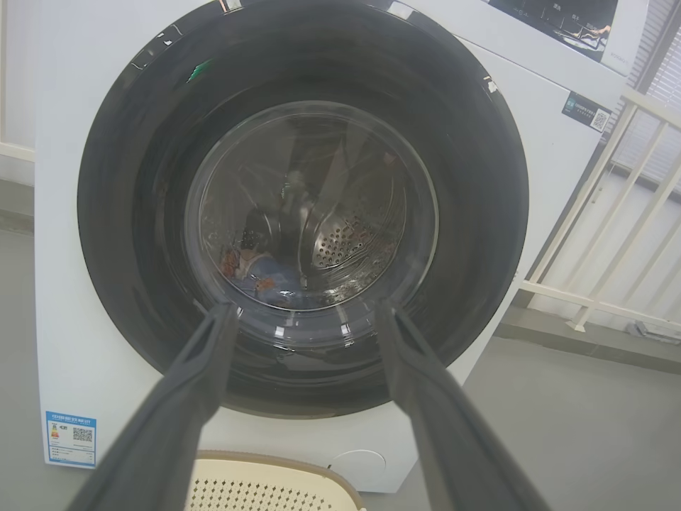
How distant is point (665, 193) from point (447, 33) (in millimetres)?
1518

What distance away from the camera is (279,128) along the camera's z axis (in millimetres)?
347

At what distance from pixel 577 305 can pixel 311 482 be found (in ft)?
4.905

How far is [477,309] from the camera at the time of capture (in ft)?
1.378

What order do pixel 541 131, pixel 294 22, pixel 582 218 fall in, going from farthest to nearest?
1. pixel 582 218
2. pixel 541 131
3. pixel 294 22

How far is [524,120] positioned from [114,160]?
0.411 metres

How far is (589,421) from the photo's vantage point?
1057 mm

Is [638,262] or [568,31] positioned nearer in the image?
[568,31]

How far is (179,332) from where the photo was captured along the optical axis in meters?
0.372

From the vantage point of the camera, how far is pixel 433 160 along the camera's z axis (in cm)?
36.4

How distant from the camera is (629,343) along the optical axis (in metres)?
1.540

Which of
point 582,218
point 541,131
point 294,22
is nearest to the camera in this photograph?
point 294,22

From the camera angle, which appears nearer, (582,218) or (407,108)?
(407,108)

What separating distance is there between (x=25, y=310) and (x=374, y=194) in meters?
0.801

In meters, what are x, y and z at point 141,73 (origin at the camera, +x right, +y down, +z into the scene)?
(-0.164, -0.151, 0.267)

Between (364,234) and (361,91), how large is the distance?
17.1 cm

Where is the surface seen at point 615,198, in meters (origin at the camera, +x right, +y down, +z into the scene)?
(1.032, -0.215, 1.334)

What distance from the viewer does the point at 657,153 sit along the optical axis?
1.294m

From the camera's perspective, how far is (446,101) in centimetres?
32.6

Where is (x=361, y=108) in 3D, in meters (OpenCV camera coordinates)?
(0.021, -0.144, 0.338)

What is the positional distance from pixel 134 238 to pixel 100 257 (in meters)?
0.037

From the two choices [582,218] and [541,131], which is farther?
[582,218]

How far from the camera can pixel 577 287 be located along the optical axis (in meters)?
1.482
